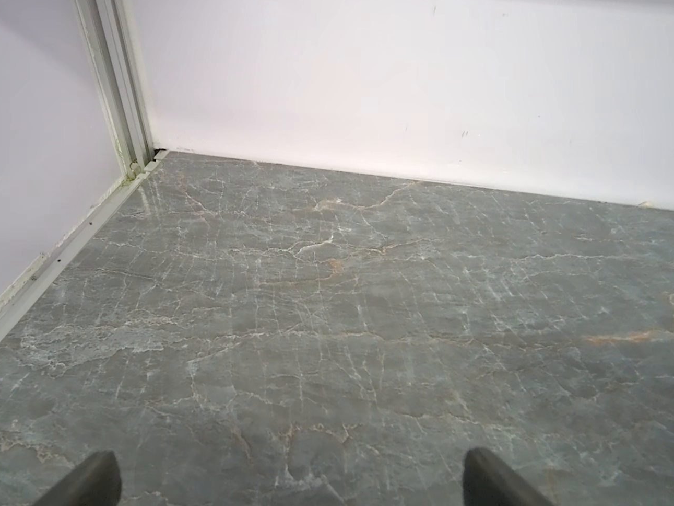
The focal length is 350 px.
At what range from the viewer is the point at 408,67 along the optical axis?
1.299 ft

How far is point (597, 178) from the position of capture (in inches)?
18.02

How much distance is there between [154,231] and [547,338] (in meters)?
0.329

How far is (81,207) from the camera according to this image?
344 millimetres

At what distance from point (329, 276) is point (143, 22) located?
33.5 cm

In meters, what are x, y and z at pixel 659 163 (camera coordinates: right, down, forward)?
(0.343, -0.089, 0.447)

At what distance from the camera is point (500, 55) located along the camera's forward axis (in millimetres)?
390

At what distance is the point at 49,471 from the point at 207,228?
0.208 metres

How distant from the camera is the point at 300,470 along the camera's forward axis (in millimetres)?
183

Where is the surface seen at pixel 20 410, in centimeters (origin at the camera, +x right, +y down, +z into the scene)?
(-18.7, 8.7, 17.8)

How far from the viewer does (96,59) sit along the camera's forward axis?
35.3 centimetres

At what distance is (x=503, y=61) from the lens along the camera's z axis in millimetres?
393

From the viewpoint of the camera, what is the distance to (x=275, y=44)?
0.384 metres

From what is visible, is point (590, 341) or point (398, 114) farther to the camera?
point (398, 114)

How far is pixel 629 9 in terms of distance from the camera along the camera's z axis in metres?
0.370

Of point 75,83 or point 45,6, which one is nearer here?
point 45,6

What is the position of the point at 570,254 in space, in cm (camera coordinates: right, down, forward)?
(20.6, 0.3, 35.6)

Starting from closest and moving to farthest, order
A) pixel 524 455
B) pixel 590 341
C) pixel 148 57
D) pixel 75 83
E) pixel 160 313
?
pixel 524 455, pixel 160 313, pixel 590 341, pixel 75 83, pixel 148 57

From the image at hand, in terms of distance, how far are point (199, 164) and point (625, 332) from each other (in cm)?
41.9

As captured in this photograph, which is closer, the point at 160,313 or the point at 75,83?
the point at 160,313

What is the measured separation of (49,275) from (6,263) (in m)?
0.048

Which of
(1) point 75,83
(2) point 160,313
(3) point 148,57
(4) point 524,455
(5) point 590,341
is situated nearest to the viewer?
(4) point 524,455

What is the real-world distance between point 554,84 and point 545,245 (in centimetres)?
16.1
